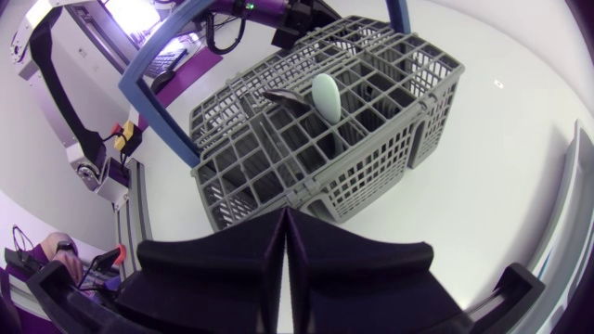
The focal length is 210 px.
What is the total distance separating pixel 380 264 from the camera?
0.124 ft

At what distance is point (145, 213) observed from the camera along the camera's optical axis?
1.044ft

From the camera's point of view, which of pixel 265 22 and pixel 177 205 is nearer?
pixel 265 22

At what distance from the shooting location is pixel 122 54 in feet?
8.859

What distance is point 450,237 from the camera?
0.152m

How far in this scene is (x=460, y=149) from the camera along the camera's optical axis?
19.0 centimetres

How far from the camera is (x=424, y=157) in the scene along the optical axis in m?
0.197

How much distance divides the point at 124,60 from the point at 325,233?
4.471 m

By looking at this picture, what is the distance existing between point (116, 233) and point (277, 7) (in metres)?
0.448

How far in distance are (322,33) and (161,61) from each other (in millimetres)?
1019

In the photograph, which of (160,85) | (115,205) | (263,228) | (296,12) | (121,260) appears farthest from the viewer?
(160,85)

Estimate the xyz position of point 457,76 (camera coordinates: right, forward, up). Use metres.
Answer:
(0.126, 0.112, 0.060)

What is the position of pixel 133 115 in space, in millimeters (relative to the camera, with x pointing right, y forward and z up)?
(-609, 654, 160)

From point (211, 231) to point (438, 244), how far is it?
0.273m

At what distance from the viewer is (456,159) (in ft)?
0.615

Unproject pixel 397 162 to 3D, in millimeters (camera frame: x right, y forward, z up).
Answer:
(92, 161, -5)

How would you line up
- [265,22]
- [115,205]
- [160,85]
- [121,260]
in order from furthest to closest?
1. [160,85]
2. [115,205]
3. [121,260]
4. [265,22]

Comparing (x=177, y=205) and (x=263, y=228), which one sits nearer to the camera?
(x=263, y=228)

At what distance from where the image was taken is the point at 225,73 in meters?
0.477

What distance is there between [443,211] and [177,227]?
14.01 inches

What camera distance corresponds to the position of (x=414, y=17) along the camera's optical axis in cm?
35.5

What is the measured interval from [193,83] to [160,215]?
386 mm
